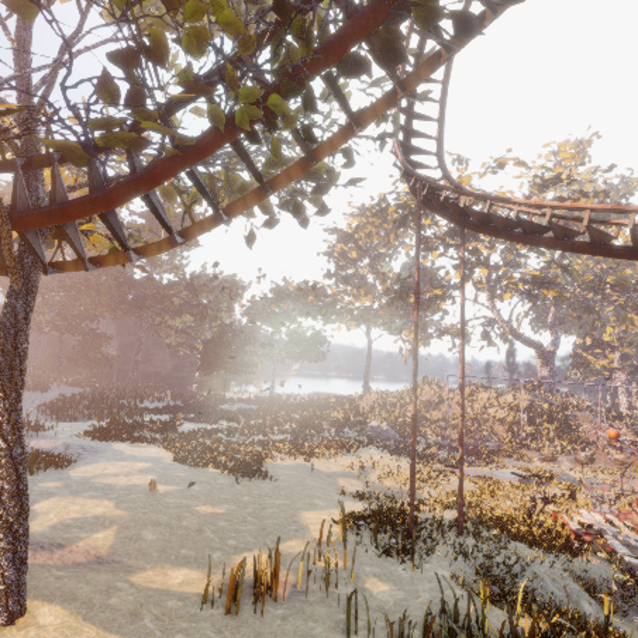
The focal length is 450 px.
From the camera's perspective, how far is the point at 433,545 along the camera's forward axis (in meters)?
14.1

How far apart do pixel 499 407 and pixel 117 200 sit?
45257 mm

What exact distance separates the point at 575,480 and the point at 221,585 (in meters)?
25.6

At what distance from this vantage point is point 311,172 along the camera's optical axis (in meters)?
10.5

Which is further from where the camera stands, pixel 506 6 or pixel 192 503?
pixel 192 503

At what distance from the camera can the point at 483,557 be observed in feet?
46.2

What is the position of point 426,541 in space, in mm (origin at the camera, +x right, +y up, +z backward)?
(3039, -6408, -13658)

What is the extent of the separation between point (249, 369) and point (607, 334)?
52262 mm

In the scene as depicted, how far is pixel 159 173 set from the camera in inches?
278

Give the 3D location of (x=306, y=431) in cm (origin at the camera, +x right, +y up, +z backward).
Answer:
(-108, -831, -3409)

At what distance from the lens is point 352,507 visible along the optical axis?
18.0 metres

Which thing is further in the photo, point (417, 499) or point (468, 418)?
point (468, 418)

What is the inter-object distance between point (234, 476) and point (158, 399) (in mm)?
30682

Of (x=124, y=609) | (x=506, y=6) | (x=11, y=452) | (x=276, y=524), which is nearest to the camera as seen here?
(x=506, y=6)

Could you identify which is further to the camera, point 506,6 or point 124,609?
point 124,609

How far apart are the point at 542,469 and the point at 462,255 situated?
21.8 meters

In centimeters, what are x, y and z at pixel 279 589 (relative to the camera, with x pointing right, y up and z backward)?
(-99, -644, -1111)

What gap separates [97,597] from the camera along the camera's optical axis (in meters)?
9.42

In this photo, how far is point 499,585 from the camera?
1270 cm

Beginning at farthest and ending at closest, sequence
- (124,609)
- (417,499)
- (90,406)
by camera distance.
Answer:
(90,406) > (417,499) > (124,609)

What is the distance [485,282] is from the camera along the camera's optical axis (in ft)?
166

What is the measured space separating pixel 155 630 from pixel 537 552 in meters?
12.0

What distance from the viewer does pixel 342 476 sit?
23.6 meters
